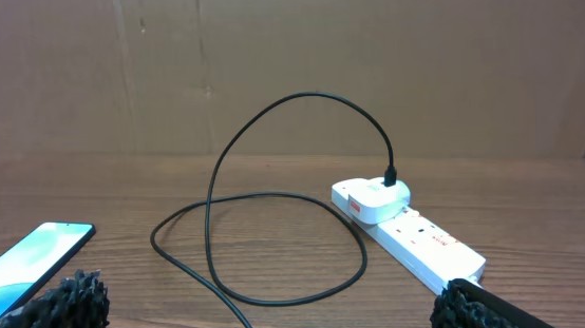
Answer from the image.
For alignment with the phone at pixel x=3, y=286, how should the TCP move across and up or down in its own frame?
left 10.9 inches, down 6.9 inches
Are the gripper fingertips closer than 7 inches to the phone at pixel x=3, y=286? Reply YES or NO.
NO
